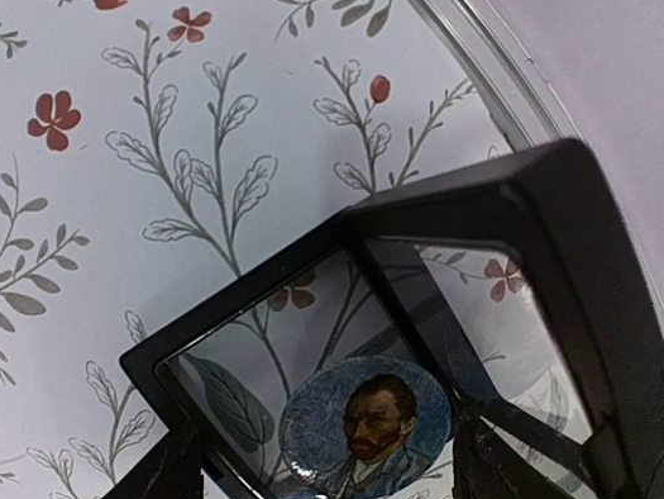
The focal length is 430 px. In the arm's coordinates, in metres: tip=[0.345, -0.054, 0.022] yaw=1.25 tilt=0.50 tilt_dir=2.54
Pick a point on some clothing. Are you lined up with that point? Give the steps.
Clothing: at (352, 480)
Where the gripper would land: (326, 435)
Error right in the image ≈ 0.007 m
Error up in the image ≈ -0.014 m
Image right, in the arm's axes = (cos(yaw), sin(yaw)) = (cos(1.25), sin(1.25)) = (0.315, 0.949)
Image up, in the arm's axes = (-sin(yaw), cos(yaw)) = (-0.949, 0.315)
Move = error right × image right + error up × image up = 0.007 × (0.315, 0.949) + (-0.014) × (-0.949, 0.315) = (0.015, 0.002) m
Goal = tip + move = (0.345, -0.054) + (0.015, 0.002) = (0.360, -0.052) m
Distance to move = √(0.015² + 0.002²) = 0.015 m
Lined up (within 0.02 m)? 0.015 < 0.02, so yes
